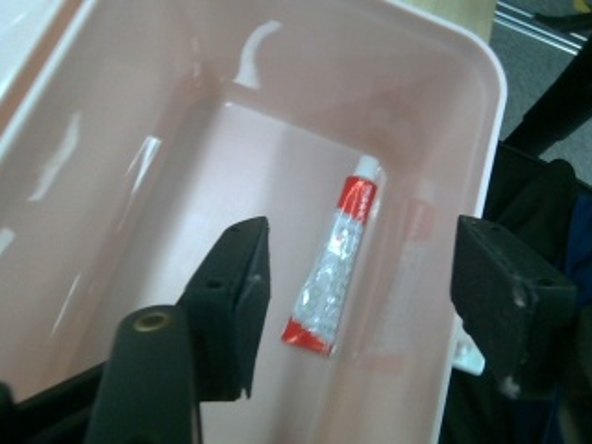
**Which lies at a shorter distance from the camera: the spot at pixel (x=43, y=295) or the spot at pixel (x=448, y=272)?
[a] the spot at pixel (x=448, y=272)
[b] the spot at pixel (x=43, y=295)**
[a]

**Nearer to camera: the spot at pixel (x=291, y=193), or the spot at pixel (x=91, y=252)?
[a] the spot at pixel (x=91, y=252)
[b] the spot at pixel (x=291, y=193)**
[a]

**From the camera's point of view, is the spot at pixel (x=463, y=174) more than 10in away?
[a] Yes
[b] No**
[b]

